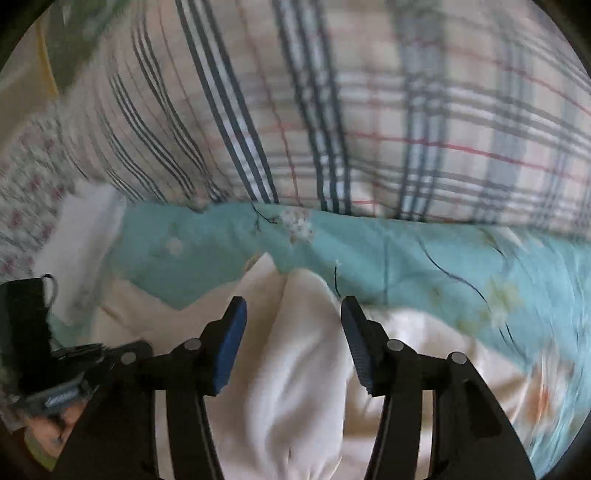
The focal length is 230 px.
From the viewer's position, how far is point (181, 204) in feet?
1.13

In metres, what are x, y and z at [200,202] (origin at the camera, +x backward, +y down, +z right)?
(-0.322, -0.063, -0.141)

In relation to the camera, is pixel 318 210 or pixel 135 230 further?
pixel 135 230

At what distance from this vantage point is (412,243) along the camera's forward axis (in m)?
0.19

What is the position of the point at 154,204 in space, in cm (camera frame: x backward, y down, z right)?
(-36.8, -7.5, -26.3)

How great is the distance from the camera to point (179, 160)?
0.849 ft

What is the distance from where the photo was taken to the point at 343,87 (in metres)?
0.14

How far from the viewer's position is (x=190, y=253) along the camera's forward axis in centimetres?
28.7

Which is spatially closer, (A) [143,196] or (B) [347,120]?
(B) [347,120]

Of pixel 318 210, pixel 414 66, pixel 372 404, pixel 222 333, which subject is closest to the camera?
pixel 222 333

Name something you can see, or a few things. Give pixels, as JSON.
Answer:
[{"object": "garment", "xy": [295, 369]}]

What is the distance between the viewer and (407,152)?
0.520ft

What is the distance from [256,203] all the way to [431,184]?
0.19 metres

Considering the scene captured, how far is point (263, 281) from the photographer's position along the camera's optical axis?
16.4 centimetres

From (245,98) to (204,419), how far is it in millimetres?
209

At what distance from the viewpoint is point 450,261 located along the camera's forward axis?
0.17m

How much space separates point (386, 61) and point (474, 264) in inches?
7.35

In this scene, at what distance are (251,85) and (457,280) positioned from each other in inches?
9.57
